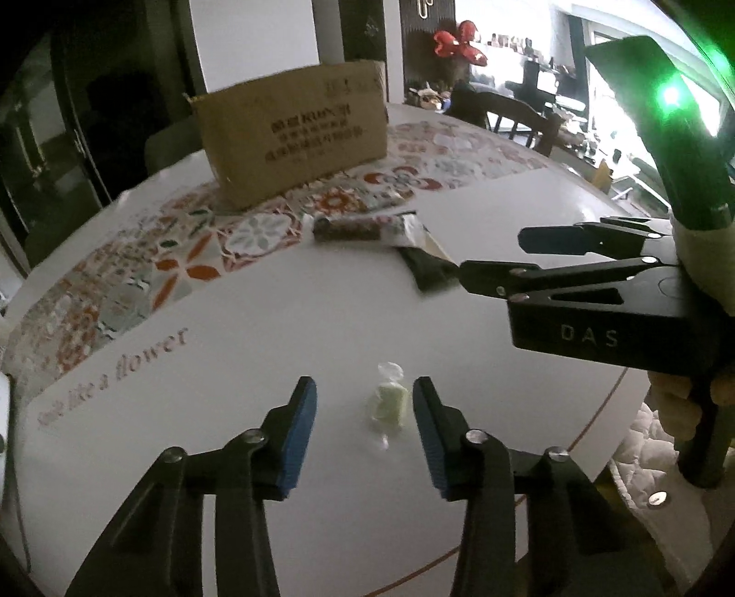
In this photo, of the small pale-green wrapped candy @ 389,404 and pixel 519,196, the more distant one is pixel 519,196.
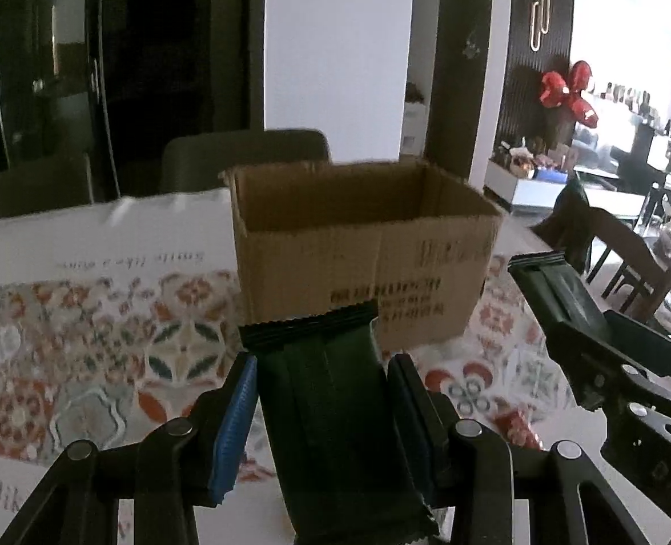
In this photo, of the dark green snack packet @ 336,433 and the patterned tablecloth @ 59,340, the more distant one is the patterned tablecloth.
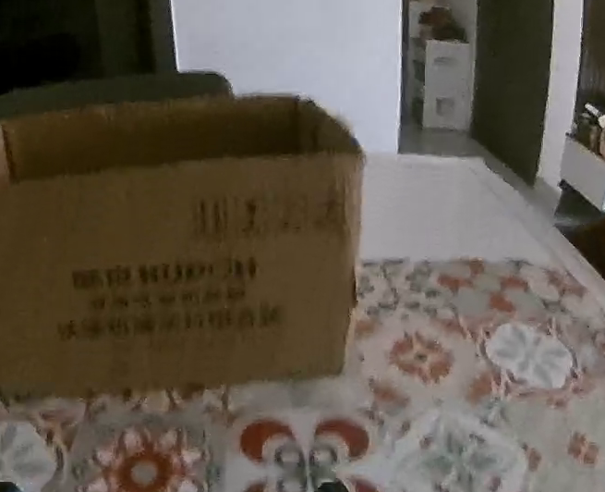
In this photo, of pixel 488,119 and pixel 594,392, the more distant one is pixel 488,119.
